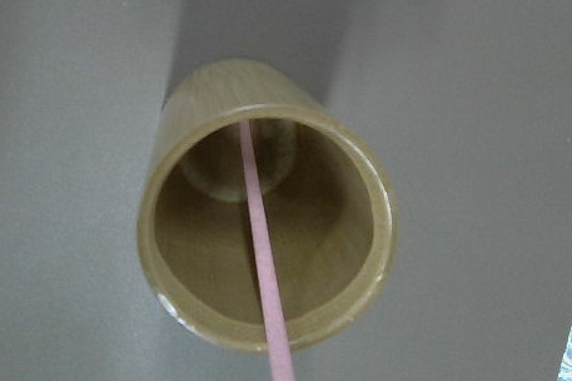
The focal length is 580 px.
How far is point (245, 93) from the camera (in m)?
0.19
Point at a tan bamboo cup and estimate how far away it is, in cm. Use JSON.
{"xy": [331, 207], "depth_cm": 23.1}
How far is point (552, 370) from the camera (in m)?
0.34
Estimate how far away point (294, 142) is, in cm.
29.0
